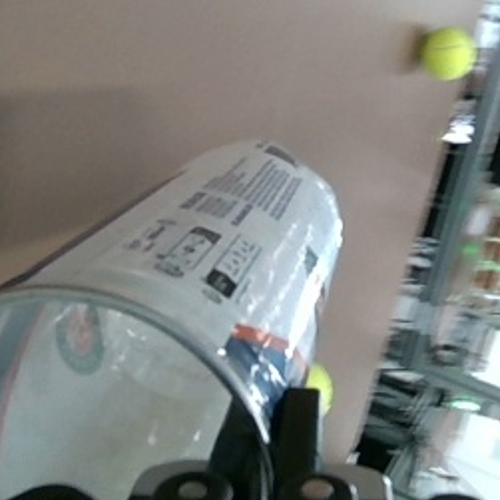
- For the ball at pixel (447, 56), is its width over 29 millimetres?
= Yes.
- What distance separates the ball at pixel (447, 56) from the can at pixel (146, 349)? I need it in mm.
= 824
- which one is more distant the ball at pixel (447, 56) or the can at pixel (146, 349)
= ball
